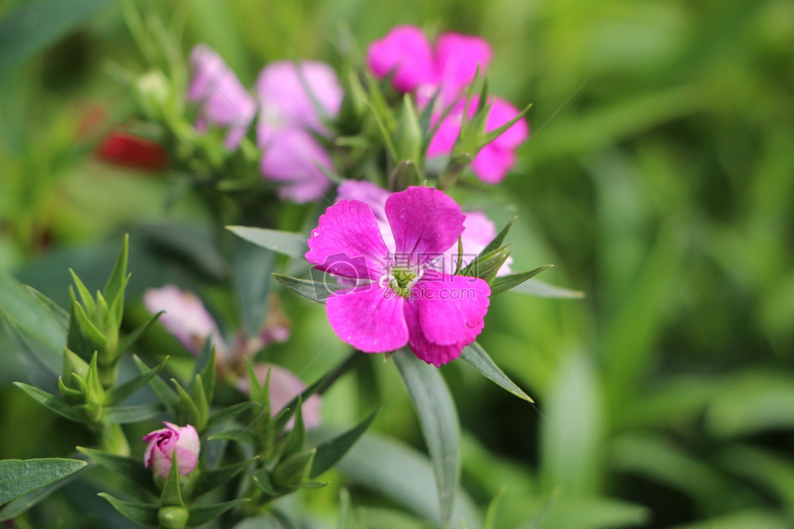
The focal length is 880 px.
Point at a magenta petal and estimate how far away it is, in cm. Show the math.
Position in the image: (348, 242)
Edge pixels: (325, 210), (377, 279)
Size in the image = sqrt((377 - 325)^2 + (279 - 210)^2) = 86 px
Actual size: about 1.4 cm
Depth = focal length * actual size / size in the image = 880 * 1.4 / 86 = 14.3 cm
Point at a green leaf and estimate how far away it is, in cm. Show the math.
Position in the image: (251, 283)
Edge pixels: (250, 243), (253, 335)
Size in the image = sqrt((253 - 250)^2 + (335 - 243)^2) = 92 px
Actual size: about 1.9 cm
Depth = focal length * actual size / size in the image = 880 * 1.9 / 92 = 18.2 cm
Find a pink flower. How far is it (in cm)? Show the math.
Position in the image: (399, 276)
Edge pixels: (339, 203), (460, 354)
Size in the image = sqrt((460 - 339)^2 + (354 - 203)^2) = 193 px
Actual size: about 3.0 cm
Depth = focal length * actual size / size in the image = 880 * 3.0 / 193 = 13.7 cm
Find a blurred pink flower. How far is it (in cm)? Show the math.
Position in the image: (470, 225)
Edge pixels: (337, 188), (511, 258)
Size in the image = sqrt((511 - 337)^2 + (258 - 188)^2) = 188 px
Actual size: about 3.2 cm
Depth = focal length * actual size / size in the image = 880 * 3.2 / 188 = 15.0 cm
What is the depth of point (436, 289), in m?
0.14
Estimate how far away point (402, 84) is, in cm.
18.1
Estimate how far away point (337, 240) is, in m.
0.14
